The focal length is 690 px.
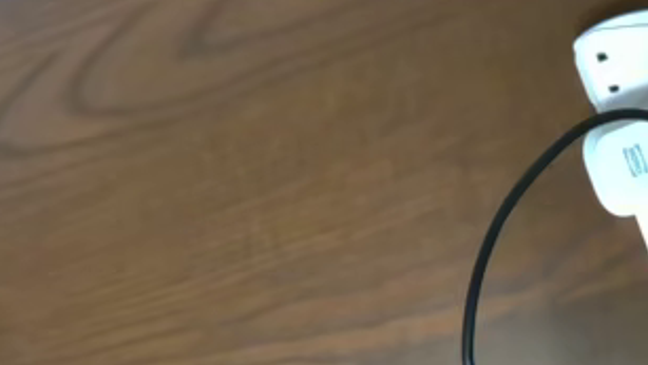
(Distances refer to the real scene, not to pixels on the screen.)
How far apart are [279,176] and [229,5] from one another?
0.125 meters

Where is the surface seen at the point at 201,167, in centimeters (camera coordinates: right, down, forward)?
(-8.2, -0.9, 50.3)

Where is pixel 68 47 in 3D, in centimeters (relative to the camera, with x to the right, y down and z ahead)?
(-18.4, -9.8, 55.8)

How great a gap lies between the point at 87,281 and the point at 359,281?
21.6 centimetres

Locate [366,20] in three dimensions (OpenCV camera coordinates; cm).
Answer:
(2.9, -10.5, 45.8)

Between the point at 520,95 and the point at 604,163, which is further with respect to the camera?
the point at 520,95

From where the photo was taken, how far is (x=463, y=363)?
1.347 feet

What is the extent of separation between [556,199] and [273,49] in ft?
0.709

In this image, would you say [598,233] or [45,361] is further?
[45,361]

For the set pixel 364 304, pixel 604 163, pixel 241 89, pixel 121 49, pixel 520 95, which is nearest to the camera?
pixel 604 163

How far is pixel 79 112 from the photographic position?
0.551 meters

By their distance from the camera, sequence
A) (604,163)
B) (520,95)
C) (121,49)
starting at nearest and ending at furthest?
1. (604,163)
2. (520,95)
3. (121,49)

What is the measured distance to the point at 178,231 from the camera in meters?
0.508

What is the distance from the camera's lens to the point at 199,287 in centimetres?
49.8

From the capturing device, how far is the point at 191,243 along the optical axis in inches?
19.80

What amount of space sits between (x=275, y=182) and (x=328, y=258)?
64mm

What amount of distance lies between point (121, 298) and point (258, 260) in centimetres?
11.6

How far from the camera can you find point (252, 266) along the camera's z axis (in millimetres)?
481

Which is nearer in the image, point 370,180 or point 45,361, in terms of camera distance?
point 370,180

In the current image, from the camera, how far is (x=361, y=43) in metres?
0.457

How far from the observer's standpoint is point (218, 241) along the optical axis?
494 millimetres

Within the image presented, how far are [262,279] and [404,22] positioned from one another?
0.195 meters

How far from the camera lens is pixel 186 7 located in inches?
20.31
